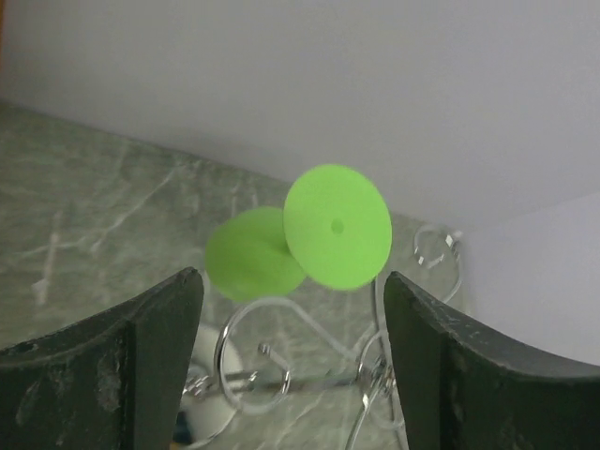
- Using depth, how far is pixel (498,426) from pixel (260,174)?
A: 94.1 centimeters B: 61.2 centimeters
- B
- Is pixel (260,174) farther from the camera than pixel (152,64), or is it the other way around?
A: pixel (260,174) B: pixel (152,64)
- A
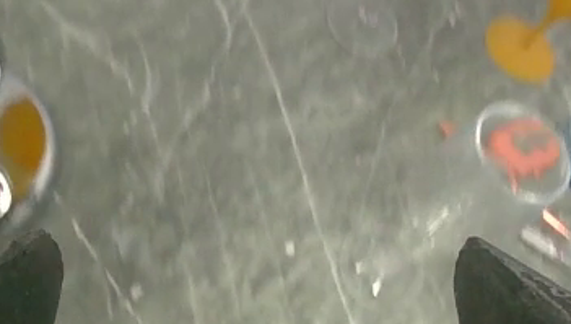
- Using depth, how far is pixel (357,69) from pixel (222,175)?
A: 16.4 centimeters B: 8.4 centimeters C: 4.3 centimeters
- A
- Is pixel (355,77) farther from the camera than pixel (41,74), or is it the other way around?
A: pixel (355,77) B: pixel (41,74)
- A
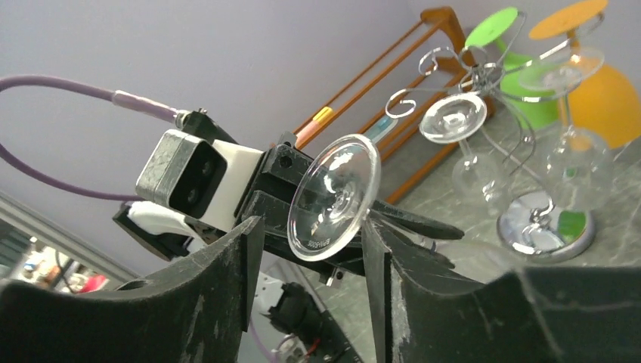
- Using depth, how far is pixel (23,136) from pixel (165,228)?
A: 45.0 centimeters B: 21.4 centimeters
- A
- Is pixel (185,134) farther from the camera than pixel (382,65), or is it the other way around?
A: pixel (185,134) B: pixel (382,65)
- B
